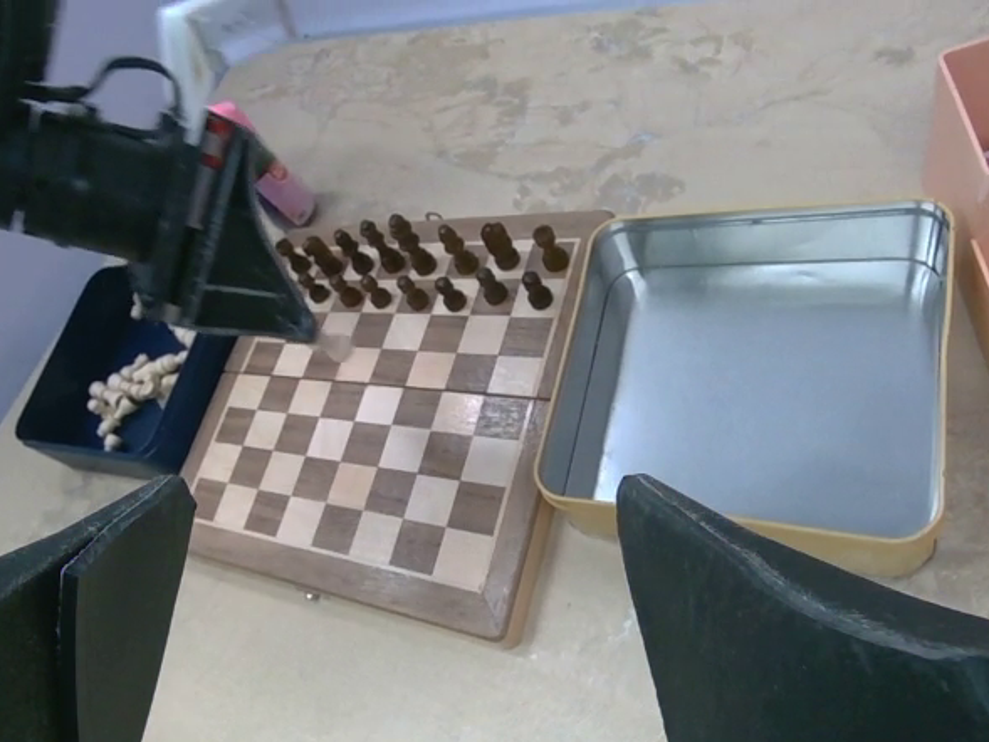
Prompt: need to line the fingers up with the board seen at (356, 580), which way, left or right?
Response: Left.

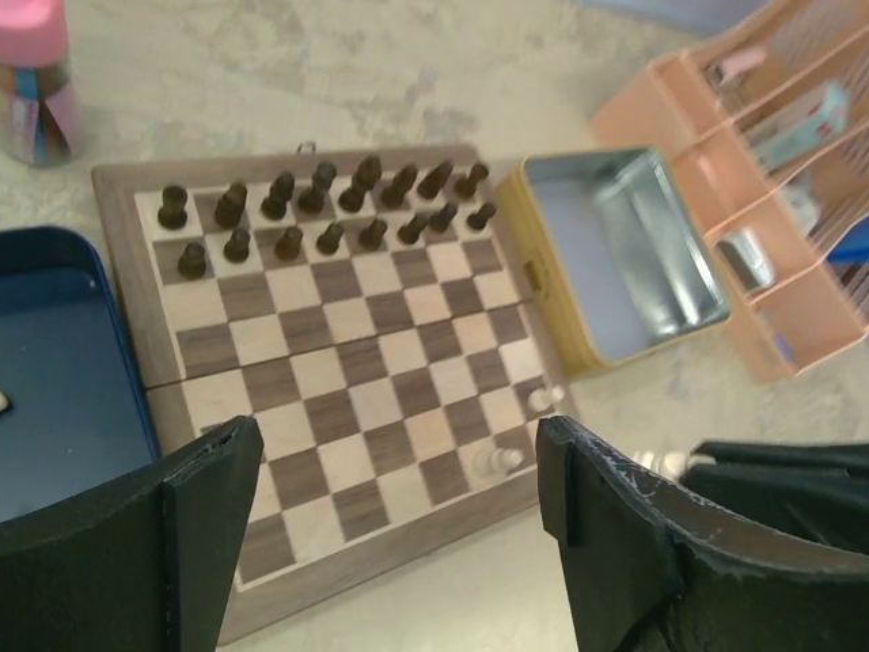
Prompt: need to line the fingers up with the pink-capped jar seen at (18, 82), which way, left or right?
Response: Left.

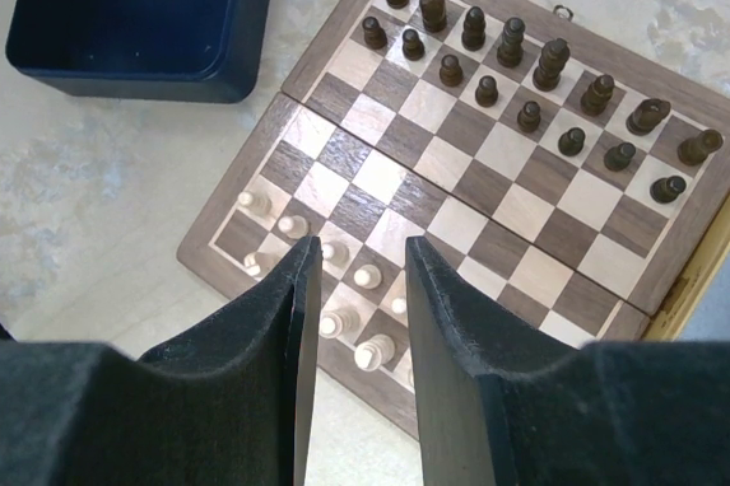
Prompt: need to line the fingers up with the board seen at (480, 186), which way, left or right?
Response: Right.

